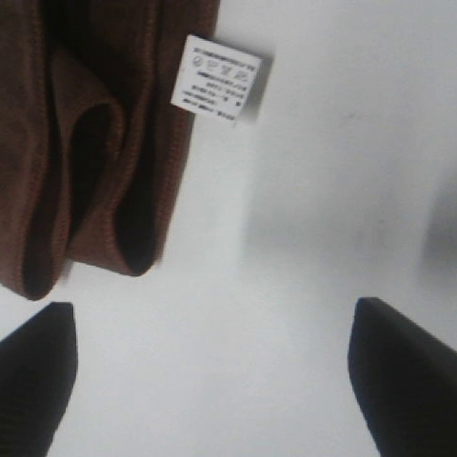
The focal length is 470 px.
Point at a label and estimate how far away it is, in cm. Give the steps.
Location: (217, 73)
Edge pixels: (202, 114), (225, 47)
Size in pixels = √((225 − 202)² + (114 − 47)²) = 71 px
Real size ≈ 2.6 cm
Depth = focal length × real size ÷ size in pixels = 470 × 2.6 ÷ 71 = 17.2 cm
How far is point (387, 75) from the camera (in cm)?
16.3
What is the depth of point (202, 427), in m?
0.208
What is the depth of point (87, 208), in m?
0.185
